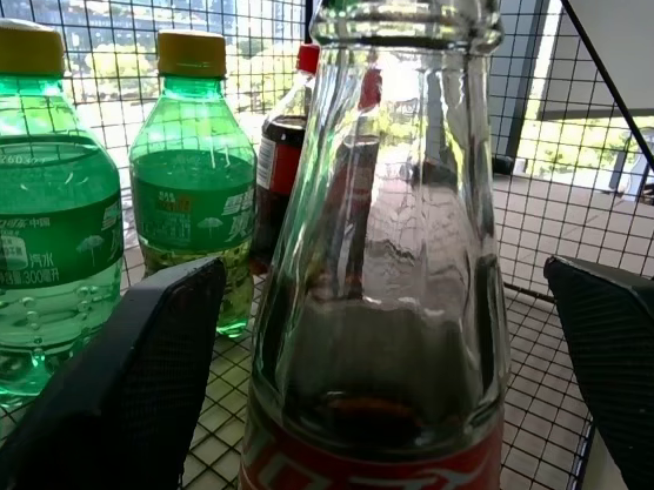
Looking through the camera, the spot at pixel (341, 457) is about 7.6 cm away.
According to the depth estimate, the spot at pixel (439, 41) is 7.3 cm from the camera.
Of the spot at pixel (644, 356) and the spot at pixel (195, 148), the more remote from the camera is the spot at pixel (195, 148).
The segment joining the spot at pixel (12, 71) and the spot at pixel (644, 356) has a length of 20.9 cm.
